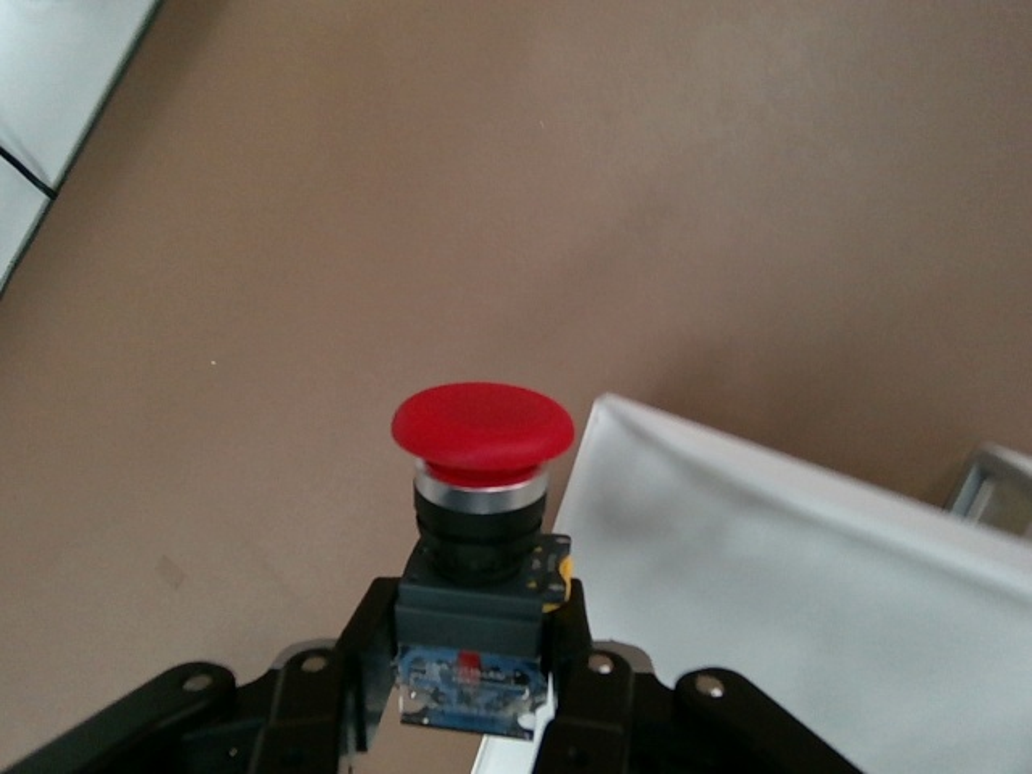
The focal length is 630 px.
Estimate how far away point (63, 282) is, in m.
0.539
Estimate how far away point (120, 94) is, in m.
0.484
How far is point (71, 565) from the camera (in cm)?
61.4
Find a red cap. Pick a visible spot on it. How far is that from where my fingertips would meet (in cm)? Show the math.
Where the fingertips would meet: pixel (479, 616), depth: about 16.4 cm
Red cap: pixel (481, 434), depth: about 13.2 cm
Forward = object depth - fingertip depth = 13.2 - 16.4 = -3.2 cm
Right of the fingertips: about 0.3 cm
Down from the fingertips: about -5.0 cm
Straight-line distance = sqrt(forward^2 + right^2 + down^2) = sqrt((-3.2)^2 + 0.3^2 + (-5.0)^2) = 5.9 cm
